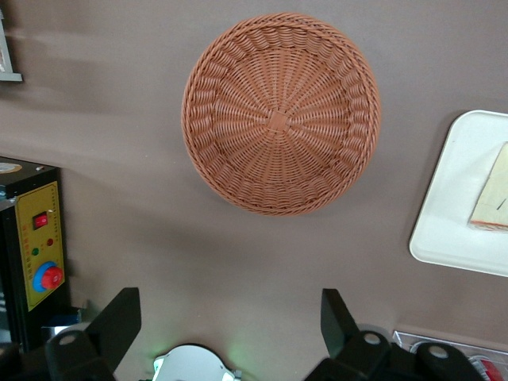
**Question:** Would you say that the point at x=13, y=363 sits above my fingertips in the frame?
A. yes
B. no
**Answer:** B.

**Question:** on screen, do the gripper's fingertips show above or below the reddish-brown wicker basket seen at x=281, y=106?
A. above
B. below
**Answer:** B.

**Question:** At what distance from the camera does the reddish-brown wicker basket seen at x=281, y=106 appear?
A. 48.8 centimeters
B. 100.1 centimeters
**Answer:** A.

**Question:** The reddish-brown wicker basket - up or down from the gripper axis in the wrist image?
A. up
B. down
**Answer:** A.

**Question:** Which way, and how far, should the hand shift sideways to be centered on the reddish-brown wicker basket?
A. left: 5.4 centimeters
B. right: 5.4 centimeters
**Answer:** B.

